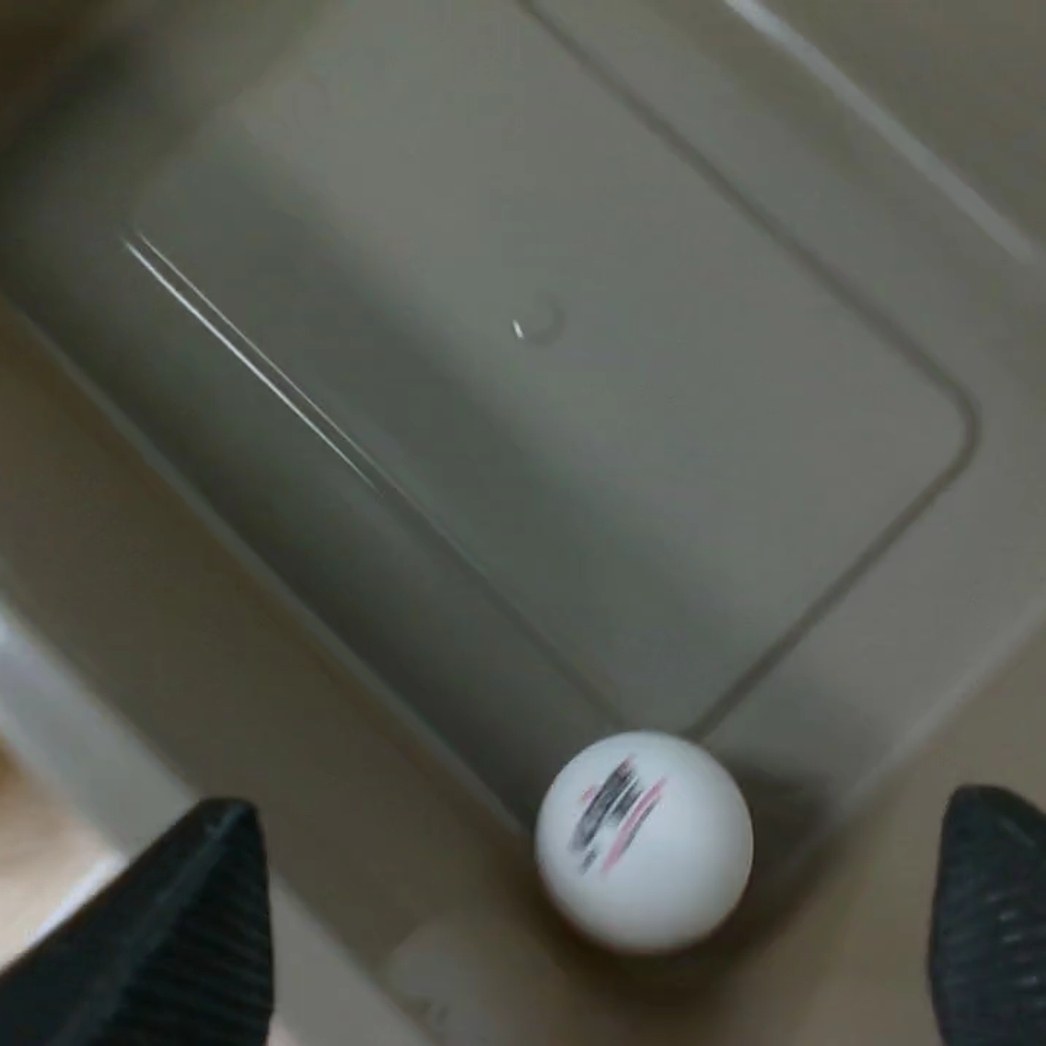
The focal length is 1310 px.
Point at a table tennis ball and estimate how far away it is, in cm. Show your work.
Pixel: (644, 818)
Edge pixels: (567, 764), (723, 921)
Span in pixels = √((723 - 567)² + (921 - 764)²) = 221 px
Actual span ≈ 3.9 cm
Depth = focal length · actual span / span in pixels = 1310 · 3.9 / 221 = 23.1 cm
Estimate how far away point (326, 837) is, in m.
0.210
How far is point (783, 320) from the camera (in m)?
0.280
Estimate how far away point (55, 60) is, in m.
0.297
